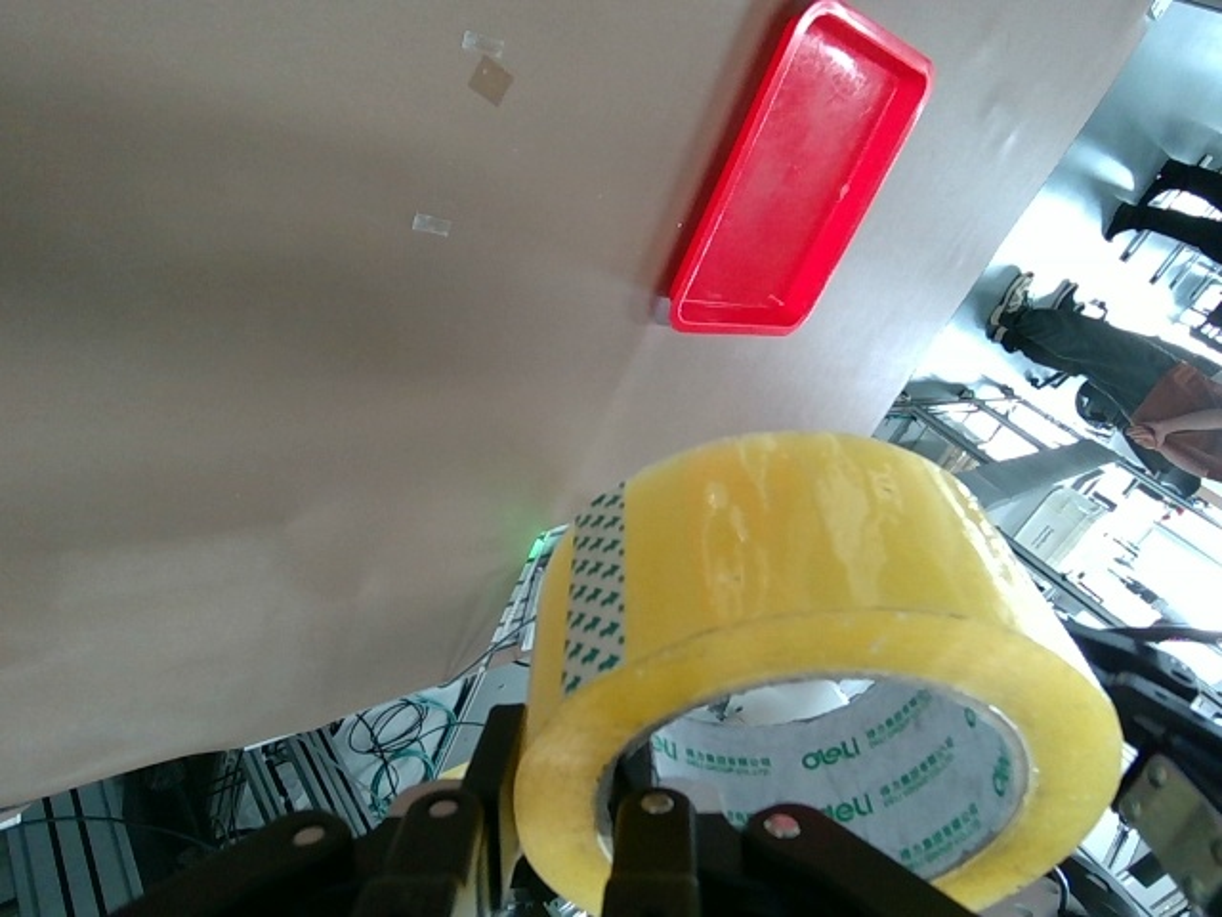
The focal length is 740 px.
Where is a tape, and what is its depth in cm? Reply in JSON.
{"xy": [795, 612], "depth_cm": 11.1}
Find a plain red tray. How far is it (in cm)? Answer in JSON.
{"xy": [837, 104], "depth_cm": 77.2}
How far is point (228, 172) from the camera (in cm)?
45.8
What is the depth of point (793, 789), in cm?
18.4
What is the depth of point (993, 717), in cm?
12.2
